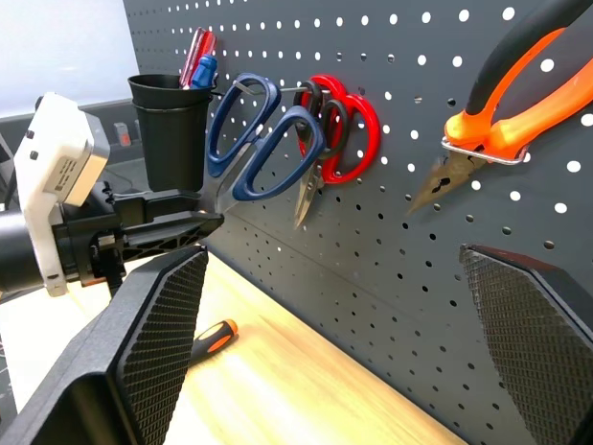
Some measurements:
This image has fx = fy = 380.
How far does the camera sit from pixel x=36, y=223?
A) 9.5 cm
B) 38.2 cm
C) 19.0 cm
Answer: C
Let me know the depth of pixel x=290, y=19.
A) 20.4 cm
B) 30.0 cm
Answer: B
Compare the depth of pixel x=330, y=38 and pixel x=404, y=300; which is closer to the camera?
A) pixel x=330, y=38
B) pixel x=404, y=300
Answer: A
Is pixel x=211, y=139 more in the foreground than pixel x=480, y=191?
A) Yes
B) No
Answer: B
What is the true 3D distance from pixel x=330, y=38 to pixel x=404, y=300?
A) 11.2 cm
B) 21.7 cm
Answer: B
